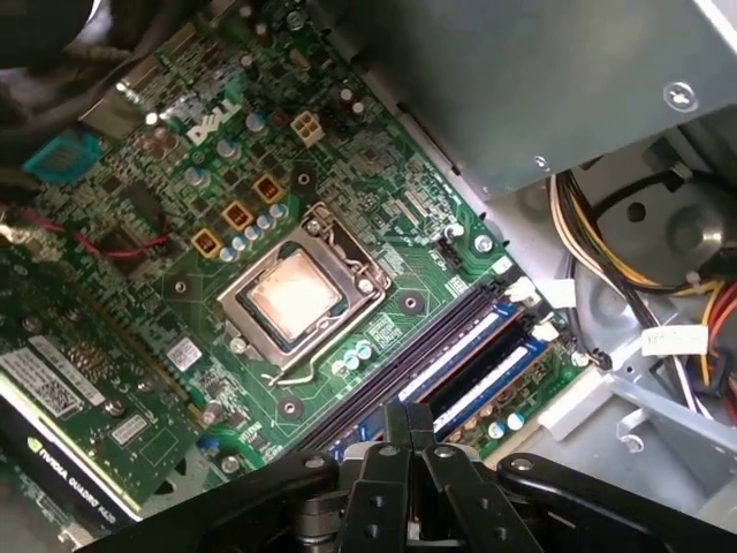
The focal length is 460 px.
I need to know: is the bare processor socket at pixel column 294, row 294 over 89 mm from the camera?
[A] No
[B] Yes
[B] Yes
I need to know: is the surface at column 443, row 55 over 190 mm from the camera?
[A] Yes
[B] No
[B] No
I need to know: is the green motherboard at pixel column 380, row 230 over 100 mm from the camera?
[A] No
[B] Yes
[B] Yes
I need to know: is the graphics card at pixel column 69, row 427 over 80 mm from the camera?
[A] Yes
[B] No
[A] Yes
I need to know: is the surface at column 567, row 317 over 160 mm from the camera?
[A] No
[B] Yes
[B] Yes
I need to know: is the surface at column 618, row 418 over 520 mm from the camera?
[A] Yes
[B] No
[B] No
